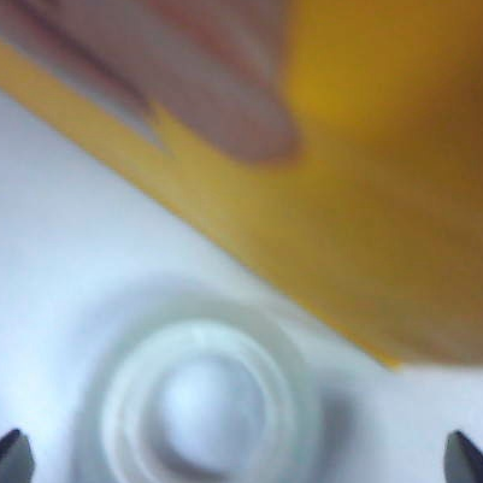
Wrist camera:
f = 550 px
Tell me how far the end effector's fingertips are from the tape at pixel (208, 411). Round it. about 3cm
